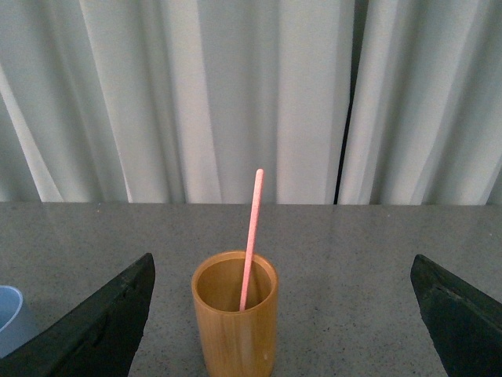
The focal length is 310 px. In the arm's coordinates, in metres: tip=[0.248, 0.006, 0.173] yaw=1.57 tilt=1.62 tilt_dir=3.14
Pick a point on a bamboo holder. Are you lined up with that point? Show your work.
Bamboo holder: at (236, 338)
Spot straight below the gripper: below the image
Gap right in the image ≈ -0.026 m
Gap up in the image ≈ 0.111 m
Image right, in the arm's axes = (cos(yaw), sin(yaw)) = (cos(1.57), sin(1.57)) = (0.001, 1.000)
Image up, in the arm's axes = (-sin(yaw), cos(yaw)) = (-1.000, 0.001)
Move = gap right × image right + gap up × image up = -0.026 × (0.001, 1.000) + 0.111 × (-1.000, 0.001) = (-0.111, -0.026) m
New position = tip + move = (0.248, 0.006) + (-0.111, -0.026) = (0.137, -0.020) m
Distance to move = √((-0.111)² + (-0.026)²) = 0.114 m
Lined up (within 0.02 m)? 0.114 ≥ 0.02, so no
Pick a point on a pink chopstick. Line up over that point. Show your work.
Pink chopstick: at (251, 236)
Spot straight below the gripper: below the image
Gap right in the image ≈ -0.011 m
Gap up in the image ≈ 0.177 m
Image right, in the arm's axes = (cos(yaw), sin(yaw)) = (cos(1.57), sin(1.57)) = (0.001, 1.000)
Image up, in the arm's axes = (-sin(yaw), cos(yaw)) = (-1.000, 0.001)
Move = gap right × image right + gap up × image up = -0.011 × (0.001, 1.000) + 0.177 × (-1.000, 0.001) = (-0.177, -0.011) m
New position = tip + move = (0.248, 0.006) + (-0.177, -0.011) = (0.071, -0.005) m
Distance to move = √((-0.177)² + (-0.011)²) = 0.177 m
Lined up before the move (within 0.02 m)? 0.177 ≥ 0.02, so no
